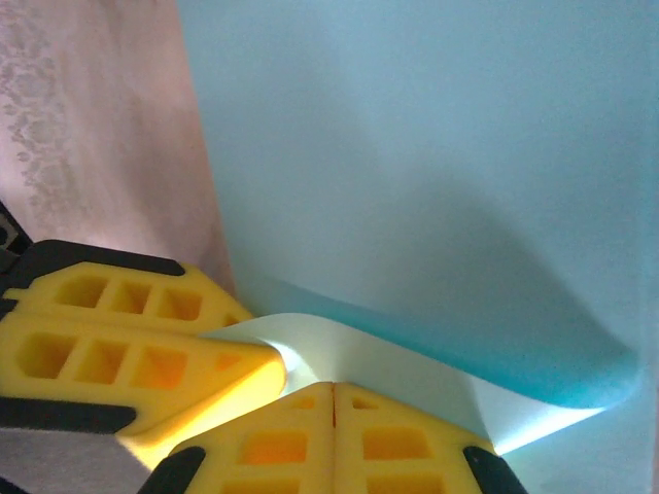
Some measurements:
Prompt: How do the spot at (78, 252) and the spot at (344, 82) compare, which is closer to the camera?
Response: the spot at (344, 82)

Prompt: Which is further into the scene, the spot at (15, 260) or the spot at (152, 240)?
Response: the spot at (152, 240)

Prompt: What distance is the spot at (189, 135) from the camera at (centimetres)? Round it.
Response: approx. 12 cm

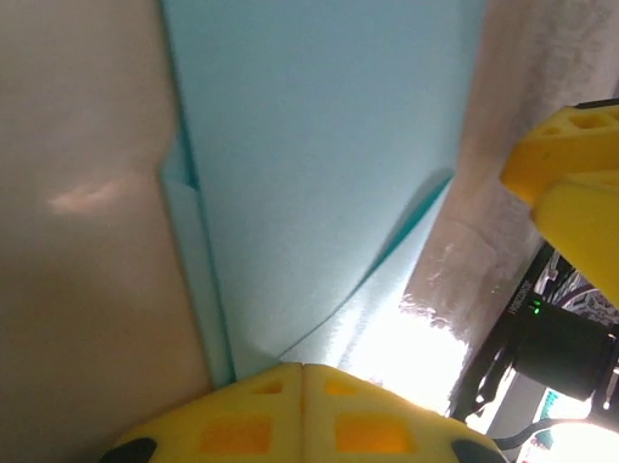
Prompt: How do the spot at (405, 356) and the spot at (406, 243) compare, which is closer to the camera?
Response: the spot at (406, 243)

Prompt: Which is further into the scene, the spot at (415, 23) or the spot at (341, 323)?
Response: the spot at (341, 323)

Prompt: What distance is the spot at (597, 242) from the camera at (centimetres)? Round it.
Response: approx. 12 cm

